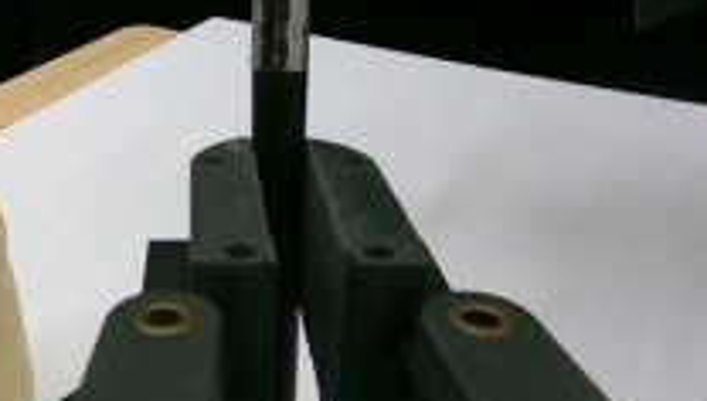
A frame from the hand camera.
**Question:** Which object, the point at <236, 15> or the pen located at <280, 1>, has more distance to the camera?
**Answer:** The point at <236, 15> is deeper.

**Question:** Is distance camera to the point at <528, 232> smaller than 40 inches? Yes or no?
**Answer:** Yes.

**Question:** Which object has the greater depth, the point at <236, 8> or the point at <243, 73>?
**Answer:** The point at <236, 8> is more distant.

